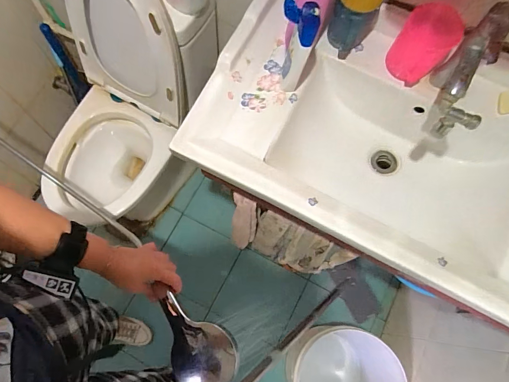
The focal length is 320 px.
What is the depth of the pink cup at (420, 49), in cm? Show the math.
Edges: (451, 5), (397, 80)
Real size ≈ 17.5 cm
Apparent size = √((451 − 397)² + (80 − 5)²) = 92 px
Depth = focal length × real size ÷ apparent size = 320 × 17.5 ÷ 92 = 60.9 cm
